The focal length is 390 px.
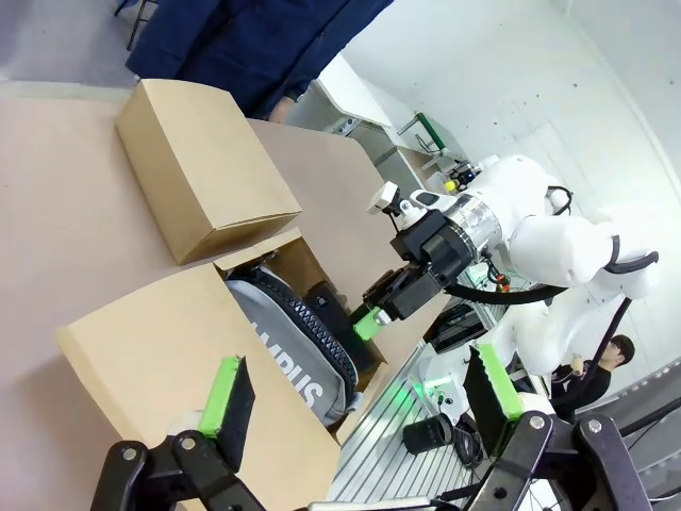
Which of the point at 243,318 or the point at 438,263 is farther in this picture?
the point at 438,263

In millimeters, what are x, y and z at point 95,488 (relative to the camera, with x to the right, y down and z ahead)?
(-220, 203, 253)

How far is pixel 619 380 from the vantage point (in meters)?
2.98

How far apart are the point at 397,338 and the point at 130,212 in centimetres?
56.0

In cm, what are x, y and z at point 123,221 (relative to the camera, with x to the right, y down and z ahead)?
(-26.2, -4.7, 41.6)

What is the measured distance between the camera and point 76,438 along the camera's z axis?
266mm

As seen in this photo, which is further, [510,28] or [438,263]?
[510,28]

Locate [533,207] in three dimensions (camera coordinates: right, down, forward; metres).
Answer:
(0.276, -0.077, 0.501)

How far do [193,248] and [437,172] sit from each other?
1975mm

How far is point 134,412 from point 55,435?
0.13 metres

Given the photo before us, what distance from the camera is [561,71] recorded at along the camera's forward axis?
2784mm

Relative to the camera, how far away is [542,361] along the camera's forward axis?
0.82 meters

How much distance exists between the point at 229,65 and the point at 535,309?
2.960ft

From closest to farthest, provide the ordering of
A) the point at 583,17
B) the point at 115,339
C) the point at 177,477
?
the point at 177,477
the point at 115,339
the point at 583,17

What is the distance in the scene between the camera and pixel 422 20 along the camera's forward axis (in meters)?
2.43

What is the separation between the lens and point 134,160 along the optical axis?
1.470ft

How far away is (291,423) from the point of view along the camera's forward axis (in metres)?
0.34

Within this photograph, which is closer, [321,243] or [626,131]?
[321,243]

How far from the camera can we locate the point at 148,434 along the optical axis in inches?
8.59

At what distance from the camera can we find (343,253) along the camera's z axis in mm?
778

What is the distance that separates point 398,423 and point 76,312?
0.76m

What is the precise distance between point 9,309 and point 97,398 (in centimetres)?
17.3

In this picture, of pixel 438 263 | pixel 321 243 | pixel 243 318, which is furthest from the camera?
pixel 321 243
